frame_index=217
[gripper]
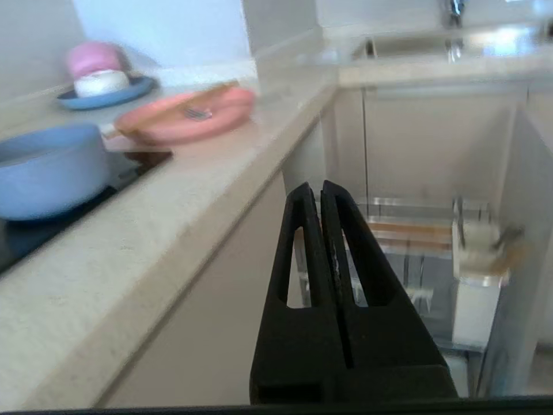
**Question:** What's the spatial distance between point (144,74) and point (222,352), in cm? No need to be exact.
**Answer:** 76 cm

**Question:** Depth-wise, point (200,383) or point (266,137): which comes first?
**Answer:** Point (200,383)

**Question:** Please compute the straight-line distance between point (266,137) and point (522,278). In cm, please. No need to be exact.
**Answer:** 45 cm

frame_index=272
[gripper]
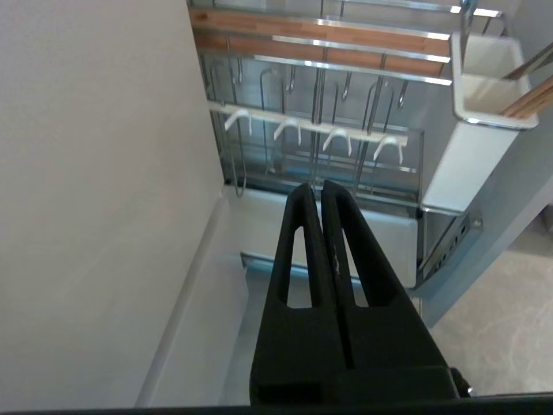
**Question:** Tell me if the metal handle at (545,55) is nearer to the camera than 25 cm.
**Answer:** No

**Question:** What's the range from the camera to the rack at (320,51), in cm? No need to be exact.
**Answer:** 47 cm

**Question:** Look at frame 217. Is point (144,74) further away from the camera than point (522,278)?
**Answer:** Yes

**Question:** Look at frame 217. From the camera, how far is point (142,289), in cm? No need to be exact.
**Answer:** 24 cm

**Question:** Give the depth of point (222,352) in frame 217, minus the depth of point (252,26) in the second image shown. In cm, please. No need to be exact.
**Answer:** -8 cm

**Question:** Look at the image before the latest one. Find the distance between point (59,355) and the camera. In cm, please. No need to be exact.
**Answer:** 19 cm

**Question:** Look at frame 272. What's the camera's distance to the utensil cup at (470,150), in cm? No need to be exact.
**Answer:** 41 cm

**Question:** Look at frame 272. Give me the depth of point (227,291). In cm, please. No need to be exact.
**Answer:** 62 cm

